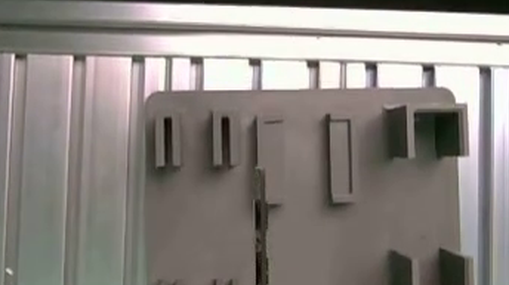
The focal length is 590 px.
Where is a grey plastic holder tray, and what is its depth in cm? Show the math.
Location: (370, 278)
Edges: (147, 258), (458, 253)
Size in pixels = √((458 - 147)² + (258 - 253)²) = 311 px
Actual size ≈ 19.8 cm
Distance = focal length · actual size / size in pixels = 590 · 19.8 / 311 = 37.6 cm
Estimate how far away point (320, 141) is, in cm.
38.8
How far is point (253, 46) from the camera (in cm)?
39.7
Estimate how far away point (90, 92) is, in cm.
39.3
